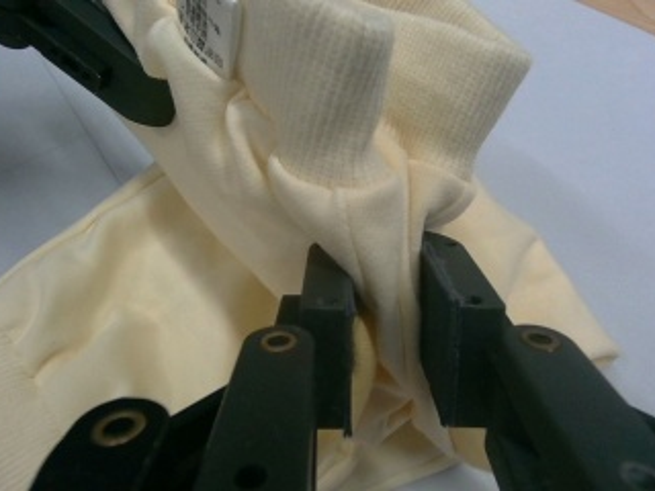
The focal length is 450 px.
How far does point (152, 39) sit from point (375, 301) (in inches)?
2.93

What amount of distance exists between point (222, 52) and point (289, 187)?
0.103 feet

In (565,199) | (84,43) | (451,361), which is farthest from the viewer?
(565,199)

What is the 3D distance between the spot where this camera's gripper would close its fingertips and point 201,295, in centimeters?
6.6

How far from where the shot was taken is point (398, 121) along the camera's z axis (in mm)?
93

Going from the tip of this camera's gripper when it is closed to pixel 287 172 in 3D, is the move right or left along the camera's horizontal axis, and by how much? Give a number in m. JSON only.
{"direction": "left", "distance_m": 0.020}

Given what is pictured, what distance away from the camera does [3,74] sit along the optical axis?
278 mm

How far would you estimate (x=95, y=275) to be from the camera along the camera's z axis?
0.502 feet

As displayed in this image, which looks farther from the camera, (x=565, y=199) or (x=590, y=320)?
(x=565, y=199)

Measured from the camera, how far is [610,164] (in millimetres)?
207

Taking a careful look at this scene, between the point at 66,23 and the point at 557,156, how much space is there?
20.6cm

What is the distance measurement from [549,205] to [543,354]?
0.505ft

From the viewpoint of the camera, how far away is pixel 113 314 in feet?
0.478

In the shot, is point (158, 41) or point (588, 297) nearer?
point (158, 41)

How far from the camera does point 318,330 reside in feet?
0.242

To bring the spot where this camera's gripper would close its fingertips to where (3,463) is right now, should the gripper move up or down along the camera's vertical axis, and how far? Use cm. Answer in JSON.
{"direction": "down", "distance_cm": 5.2}

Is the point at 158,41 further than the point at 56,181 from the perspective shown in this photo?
No

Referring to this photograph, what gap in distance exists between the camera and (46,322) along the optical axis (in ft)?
0.463

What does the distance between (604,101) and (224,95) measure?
0.731ft

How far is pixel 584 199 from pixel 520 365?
0.168 m

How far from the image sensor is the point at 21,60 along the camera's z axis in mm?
285

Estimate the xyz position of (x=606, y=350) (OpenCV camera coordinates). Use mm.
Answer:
(92, 35, 143)

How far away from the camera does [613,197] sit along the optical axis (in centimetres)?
19.6

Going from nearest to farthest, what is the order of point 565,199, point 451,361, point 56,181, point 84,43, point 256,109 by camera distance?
point 451,361 → point 256,109 → point 84,43 → point 565,199 → point 56,181

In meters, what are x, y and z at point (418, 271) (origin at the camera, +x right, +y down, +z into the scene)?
(0.019, 0.005, 0.091)

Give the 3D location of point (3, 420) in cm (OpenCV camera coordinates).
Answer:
(-9.4, 5.1, 13.1)

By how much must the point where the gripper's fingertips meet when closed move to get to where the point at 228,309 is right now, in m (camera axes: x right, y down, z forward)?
(-0.044, 0.012, 0.032)
